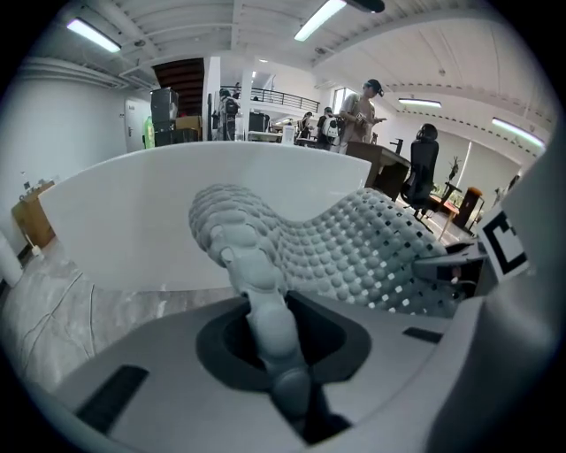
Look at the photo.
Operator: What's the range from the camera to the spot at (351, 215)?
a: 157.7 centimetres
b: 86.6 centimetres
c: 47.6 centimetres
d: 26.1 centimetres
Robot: d
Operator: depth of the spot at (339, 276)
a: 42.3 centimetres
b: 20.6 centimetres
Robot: b
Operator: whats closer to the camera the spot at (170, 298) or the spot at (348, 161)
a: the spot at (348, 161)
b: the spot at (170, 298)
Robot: a
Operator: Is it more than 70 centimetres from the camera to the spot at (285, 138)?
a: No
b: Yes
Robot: b
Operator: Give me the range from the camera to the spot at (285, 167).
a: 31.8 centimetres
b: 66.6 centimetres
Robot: a
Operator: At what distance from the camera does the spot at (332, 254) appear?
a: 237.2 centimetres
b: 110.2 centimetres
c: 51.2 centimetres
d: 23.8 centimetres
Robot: d
